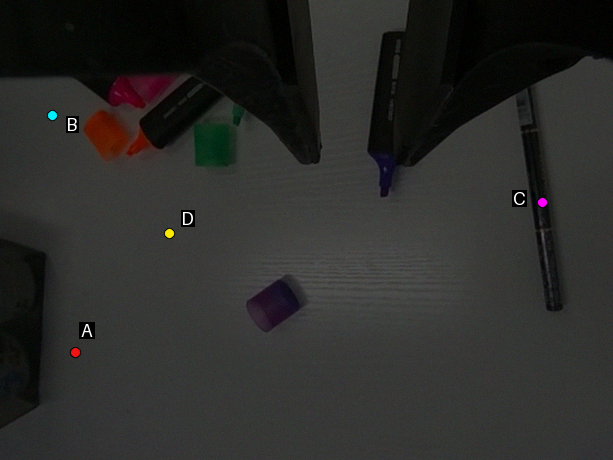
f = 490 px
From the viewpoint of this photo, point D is 15.2 inches away.
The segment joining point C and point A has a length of 15.7 inches.
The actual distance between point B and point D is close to 5.8 inches.
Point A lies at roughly 17.6 inches from the camera.
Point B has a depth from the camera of 16.3 inches.
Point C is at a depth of 10.6 inches.
